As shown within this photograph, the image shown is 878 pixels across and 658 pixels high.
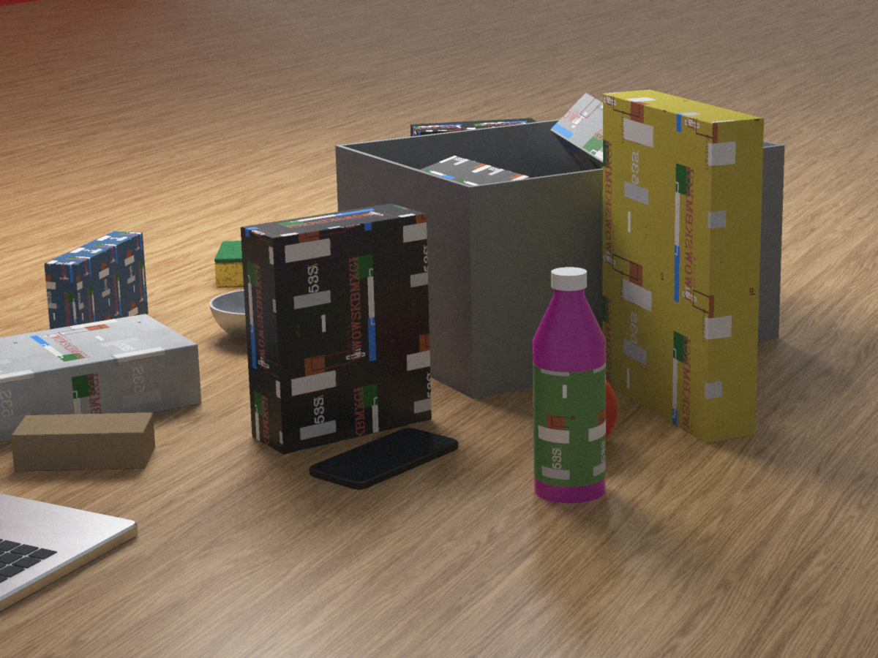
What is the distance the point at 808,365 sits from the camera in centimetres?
186.2

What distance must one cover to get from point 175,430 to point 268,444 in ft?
0.36

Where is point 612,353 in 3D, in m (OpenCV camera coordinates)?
(0.179, 0.025, 1.790)

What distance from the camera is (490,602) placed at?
1.30 meters

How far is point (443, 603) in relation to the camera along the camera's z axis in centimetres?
130.5

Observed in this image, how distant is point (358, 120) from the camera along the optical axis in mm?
3550

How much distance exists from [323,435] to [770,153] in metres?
0.61

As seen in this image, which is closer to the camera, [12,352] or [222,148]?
[12,352]

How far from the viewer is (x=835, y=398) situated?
1752mm

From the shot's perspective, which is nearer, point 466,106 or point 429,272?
point 429,272

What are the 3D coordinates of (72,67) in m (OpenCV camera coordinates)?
(-0.947, -0.677, 4.500)

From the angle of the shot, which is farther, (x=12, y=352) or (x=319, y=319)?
(x=12, y=352)

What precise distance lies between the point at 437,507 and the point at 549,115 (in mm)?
2149

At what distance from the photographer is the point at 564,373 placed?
4.798 ft

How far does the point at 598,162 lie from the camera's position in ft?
6.52

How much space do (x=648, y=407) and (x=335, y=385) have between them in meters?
0.32

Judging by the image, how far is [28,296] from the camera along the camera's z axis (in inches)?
87.54
